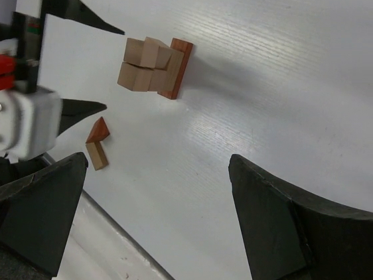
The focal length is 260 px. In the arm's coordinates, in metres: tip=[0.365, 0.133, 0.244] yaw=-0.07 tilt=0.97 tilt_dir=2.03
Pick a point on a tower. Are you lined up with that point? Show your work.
Tower: at (154, 67)
Spot straight below the gripper: (271, 129)
Error right in the picture ≈ -0.132 m
Error up in the picture ≈ 0.081 m
Picture right, in the arm's axes = (cos(yaw), sin(yaw)) = (cos(-0.07), sin(-0.07)) = (0.998, -0.070)
Picture up, in the arm's axes = (-sin(yaw), cos(yaw)) = (0.070, 0.998)
Move = error right × picture right + error up × picture up = -0.132 × (0.998, -0.070) + 0.081 × (0.070, 0.998) = (-0.126, 0.090) m
Target = tip + move = (0.365, 0.133) + (-0.126, 0.090) = (0.239, 0.223) m
Distance to move = √((-0.126)² + 0.090²) = 0.155 m
Lined up (within 0.02 m)? 0.155 ≥ 0.02, so no
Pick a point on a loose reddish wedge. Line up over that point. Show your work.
Loose reddish wedge: at (99, 131)
Spot straight below the gripper: (271, 129)
Error right in the picture ≈ -0.312 m
Error up in the picture ≈ -0.019 m
Picture right, in the arm's axes = (cos(yaw), sin(yaw)) = (cos(-0.07), sin(-0.07)) = (0.998, -0.070)
Picture up, in the arm's axes = (-sin(yaw), cos(yaw)) = (0.070, 0.998)
Move = error right × picture right + error up × picture up = -0.312 × (0.998, -0.070) + (-0.019) × (0.070, 0.998) = (-0.313, 0.003) m
Target = tip + move = (0.365, 0.133) + (-0.313, 0.003) = (0.052, 0.136) m
Distance to move = √((-0.313)² + 0.003²) = 0.313 m
Lined up to begin with (within 0.02 m)? 0.313 ≥ 0.02, so no
